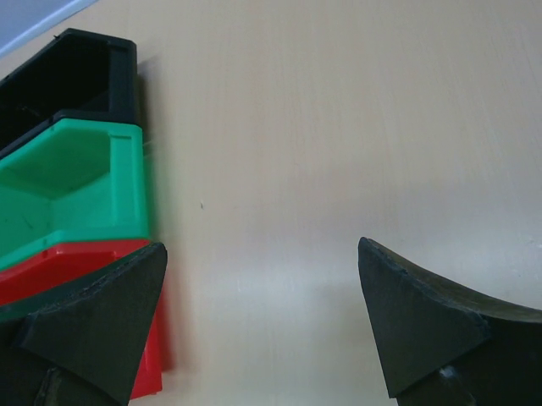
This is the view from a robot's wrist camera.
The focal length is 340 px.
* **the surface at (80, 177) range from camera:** 14.6 inches.
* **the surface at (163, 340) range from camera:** 11.2 inches.
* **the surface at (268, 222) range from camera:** 10.7 inches.
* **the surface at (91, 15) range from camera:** 19.8 inches.
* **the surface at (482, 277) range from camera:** 7.8 inches.
